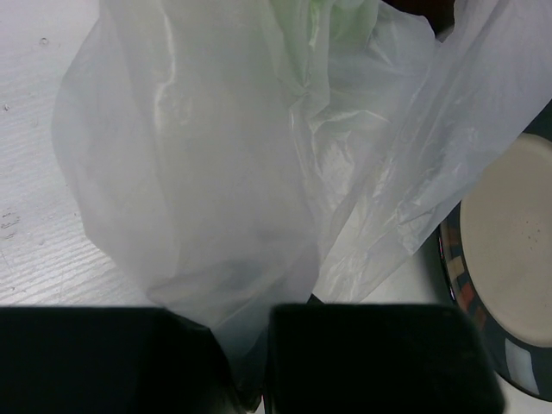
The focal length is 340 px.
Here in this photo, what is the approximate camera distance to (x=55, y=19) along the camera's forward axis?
0.540 ft

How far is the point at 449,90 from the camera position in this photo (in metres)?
0.225

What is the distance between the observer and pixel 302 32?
20.6 centimetres

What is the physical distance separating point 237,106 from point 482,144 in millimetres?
168

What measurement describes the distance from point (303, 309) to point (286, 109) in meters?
0.182

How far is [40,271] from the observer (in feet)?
0.474

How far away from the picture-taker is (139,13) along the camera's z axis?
0.597ft

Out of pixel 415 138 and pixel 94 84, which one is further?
pixel 415 138

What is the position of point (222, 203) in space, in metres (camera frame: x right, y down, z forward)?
(-0.027, -0.005, 0.187)

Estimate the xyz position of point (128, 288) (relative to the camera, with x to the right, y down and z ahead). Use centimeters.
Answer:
(-6.7, 3.6, 15.7)

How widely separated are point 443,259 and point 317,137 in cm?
10.3

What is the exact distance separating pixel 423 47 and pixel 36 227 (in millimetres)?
251

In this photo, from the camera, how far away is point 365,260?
0.197 m

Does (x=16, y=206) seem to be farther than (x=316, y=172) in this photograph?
No

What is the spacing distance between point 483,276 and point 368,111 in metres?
0.132

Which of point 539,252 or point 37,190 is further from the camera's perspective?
point 539,252

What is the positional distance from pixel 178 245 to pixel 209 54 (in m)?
0.112

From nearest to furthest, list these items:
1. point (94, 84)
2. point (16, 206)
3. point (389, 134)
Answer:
1. point (16, 206)
2. point (94, 84)
3. point (389, 134)

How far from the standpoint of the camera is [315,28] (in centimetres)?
20.7

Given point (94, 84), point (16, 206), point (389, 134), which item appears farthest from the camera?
point (389, 134)

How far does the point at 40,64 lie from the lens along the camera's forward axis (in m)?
0.158

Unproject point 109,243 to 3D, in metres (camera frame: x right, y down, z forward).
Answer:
(-0.080, 0.015, 0.165)

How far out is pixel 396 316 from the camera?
0.040 metres
